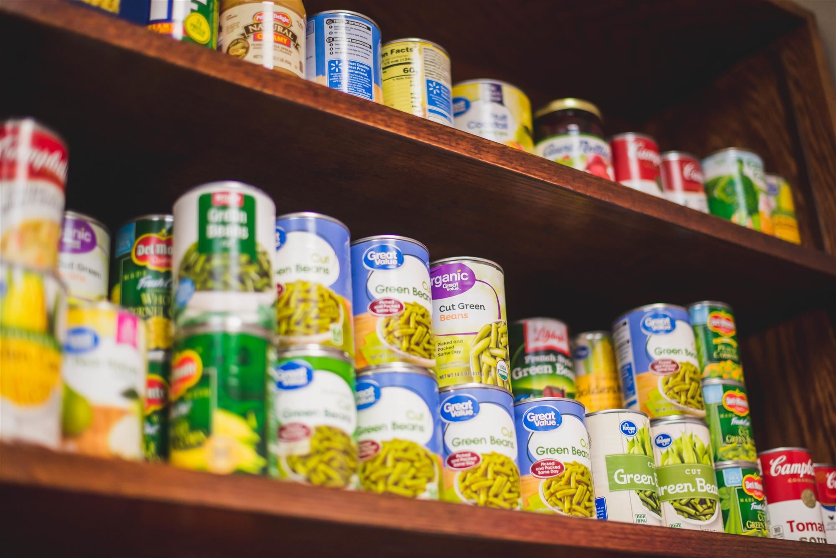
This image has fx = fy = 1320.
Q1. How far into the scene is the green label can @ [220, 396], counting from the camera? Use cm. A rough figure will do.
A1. 99

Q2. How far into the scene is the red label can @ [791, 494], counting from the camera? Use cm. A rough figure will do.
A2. 139

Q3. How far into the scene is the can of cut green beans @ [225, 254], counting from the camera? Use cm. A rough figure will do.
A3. 103

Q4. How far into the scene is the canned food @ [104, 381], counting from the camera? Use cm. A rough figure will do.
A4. 97

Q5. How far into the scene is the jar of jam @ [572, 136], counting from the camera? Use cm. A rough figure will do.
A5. 143

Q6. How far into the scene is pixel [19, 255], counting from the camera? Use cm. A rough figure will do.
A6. 96

